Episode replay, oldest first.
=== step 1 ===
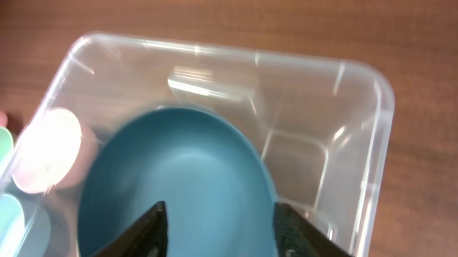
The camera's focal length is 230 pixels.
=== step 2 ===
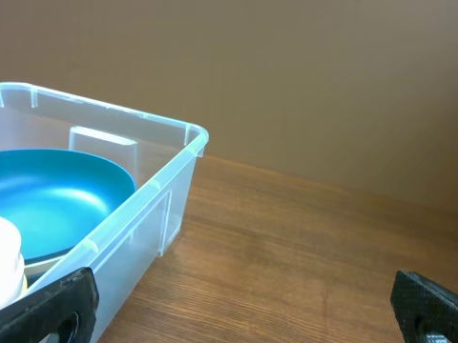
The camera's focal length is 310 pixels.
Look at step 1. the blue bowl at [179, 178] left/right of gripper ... left
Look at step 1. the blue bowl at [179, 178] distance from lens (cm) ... 27
